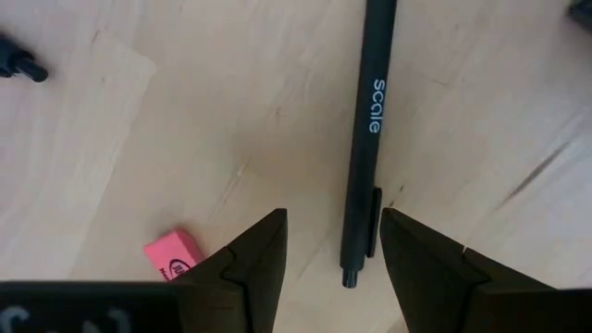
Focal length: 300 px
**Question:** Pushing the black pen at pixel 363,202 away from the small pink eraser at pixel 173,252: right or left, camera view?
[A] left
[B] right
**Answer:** B

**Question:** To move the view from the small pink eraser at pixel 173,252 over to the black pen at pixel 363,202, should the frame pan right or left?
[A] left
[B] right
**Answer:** B

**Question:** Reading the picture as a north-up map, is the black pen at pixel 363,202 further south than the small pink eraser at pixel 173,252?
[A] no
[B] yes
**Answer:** A

